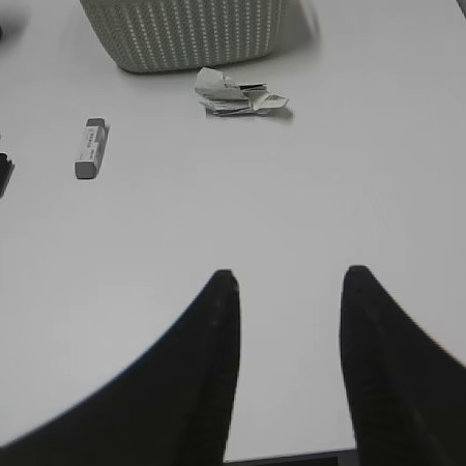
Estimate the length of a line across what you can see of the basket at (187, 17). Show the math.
Actual size ≈ 17.8 cm
Edge pixels: (91, 23), (281, 23)
Size in the image = 281 - 91 = 190 px
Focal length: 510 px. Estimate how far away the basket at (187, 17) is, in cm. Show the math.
Distance from the camera = focal length · actual size / size in the image = 510 · 17.8 / 190 = 47.8 cm
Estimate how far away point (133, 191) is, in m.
0.433
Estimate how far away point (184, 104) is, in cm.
50.0
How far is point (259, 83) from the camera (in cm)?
48.9
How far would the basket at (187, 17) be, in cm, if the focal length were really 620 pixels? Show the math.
Distance from the camera = focal length · actual size / size in the image = 620 · 17.8 / 190 = 58.1 cm
